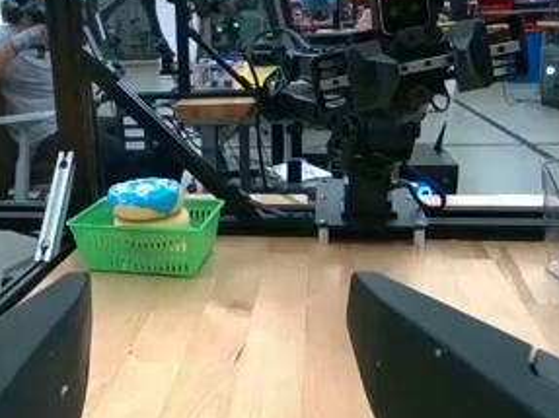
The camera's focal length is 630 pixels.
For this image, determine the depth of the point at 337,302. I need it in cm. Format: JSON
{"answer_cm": 59.3}
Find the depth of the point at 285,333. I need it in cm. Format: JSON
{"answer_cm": 53.5}
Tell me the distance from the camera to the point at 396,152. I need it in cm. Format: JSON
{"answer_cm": 73.6}
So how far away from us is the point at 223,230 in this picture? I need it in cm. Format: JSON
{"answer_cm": 76.4}
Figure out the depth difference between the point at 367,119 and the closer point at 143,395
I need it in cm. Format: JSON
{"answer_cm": 26.7}
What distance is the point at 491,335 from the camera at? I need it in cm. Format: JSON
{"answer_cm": 8.5}
